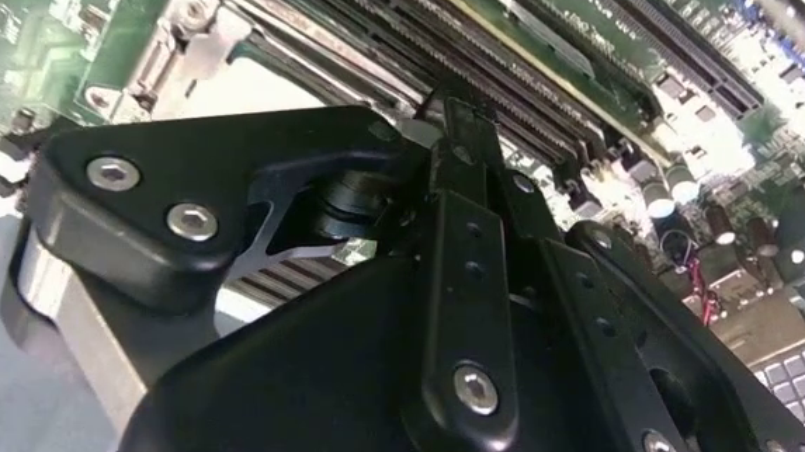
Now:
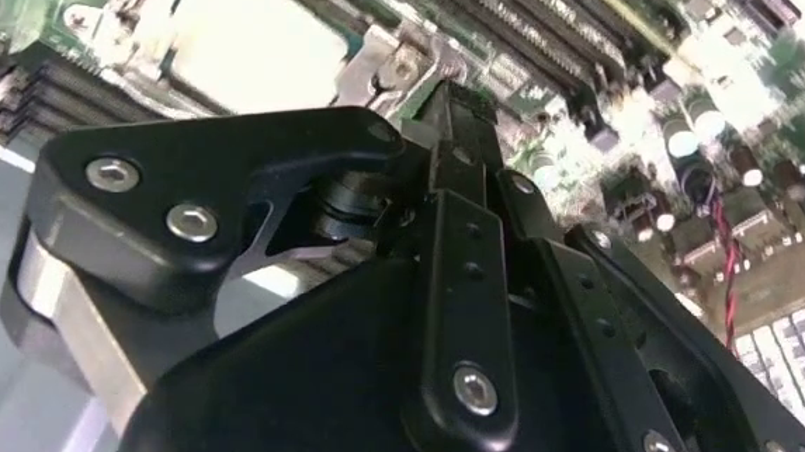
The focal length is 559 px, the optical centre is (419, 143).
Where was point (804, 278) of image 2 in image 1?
[775, 331]
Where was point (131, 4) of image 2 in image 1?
[149, 88]
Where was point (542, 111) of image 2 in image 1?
[531, 177]
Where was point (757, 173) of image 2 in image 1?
[730, 235]
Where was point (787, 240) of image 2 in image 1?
[760, 293]
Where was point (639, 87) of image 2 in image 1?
[618, 162]
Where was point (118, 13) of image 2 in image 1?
[137, 95]
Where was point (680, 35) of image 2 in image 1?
[654, 122]
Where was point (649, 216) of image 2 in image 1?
hidden
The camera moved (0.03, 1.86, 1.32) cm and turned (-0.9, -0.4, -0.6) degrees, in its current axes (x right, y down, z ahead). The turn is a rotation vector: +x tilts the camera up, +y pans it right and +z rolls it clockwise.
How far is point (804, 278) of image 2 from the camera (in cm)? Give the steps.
Same point in image 1: (775, 331)
Lens distortion: small
Corrected for the turn = (775, 331) rotated by (0.9, 0.4, 0.6) degrees = (777, 326)
Shift in y = 326 - 278 = 48 px
Pixels from centre = 326 - 143 = 183 px
Depth = (focal length · move down - pixels from centre · move ahead) / shift = (559 · 1.86 - 183 · 1.32) / 48 = (1039.74 - 241.56) / 48 = 798.18 / 48 = 16.6 cm
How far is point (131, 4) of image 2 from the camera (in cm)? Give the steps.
Same point in image 1: (149, 88)
Lens distortion: small
Corrected for the turn = (149, 88) rotated by (0.9, 0.4, 0.6) degrees = (154, 77)
Shift in y = 77 - 4 = 73 px
Pixels from centre = 77 - 143 = -66 px
Depth = (focal length · move down - pixels from centre · move ahead) / shift = (559 · 1.86 - (-66) · 1.32) / 73 = (1039.74 - (-87.12)) / 73 = 1126.86 / 73 = 15.4 cm
